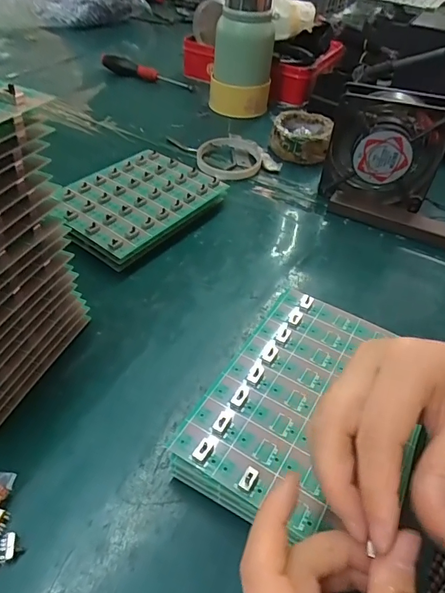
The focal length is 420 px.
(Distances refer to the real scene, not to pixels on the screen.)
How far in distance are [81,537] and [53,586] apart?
0.082 ft

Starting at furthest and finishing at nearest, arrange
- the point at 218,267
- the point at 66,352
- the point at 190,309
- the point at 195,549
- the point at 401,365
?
the point at 218,267 → the point at 190,309 → the point at 66,352 → the point at 195,549 → the point at 401,365

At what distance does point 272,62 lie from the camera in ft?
2.135

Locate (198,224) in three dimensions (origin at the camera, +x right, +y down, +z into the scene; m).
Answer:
(-0.026, -0.077, 0.456)

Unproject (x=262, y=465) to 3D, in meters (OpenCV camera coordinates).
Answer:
(0.023, 0.097, 0.244)

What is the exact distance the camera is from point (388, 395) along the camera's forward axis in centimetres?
17.6

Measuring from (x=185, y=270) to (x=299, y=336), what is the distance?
5.53 inches

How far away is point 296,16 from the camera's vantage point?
69.1 cm

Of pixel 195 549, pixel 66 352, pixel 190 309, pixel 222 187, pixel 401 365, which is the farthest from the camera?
pixel 222 187

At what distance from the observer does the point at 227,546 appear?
0.239 meters

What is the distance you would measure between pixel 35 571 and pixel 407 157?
0.479m

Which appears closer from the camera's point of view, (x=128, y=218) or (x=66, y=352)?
(x=66, y=352)

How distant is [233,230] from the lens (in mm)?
448

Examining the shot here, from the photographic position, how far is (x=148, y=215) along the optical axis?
1.378ft

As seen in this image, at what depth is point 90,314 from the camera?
0.351m

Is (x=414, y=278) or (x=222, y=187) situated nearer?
(x=414, y=278)

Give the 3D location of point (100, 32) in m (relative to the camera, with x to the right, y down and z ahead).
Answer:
(-0.270, -0.583, 0.933)

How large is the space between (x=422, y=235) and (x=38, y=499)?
425 mm

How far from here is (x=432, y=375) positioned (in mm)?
179

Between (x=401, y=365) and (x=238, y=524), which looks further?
(x=238, y=524)

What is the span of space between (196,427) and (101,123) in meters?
0.505

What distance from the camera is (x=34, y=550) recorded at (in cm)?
23.0

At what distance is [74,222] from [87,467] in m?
0.231
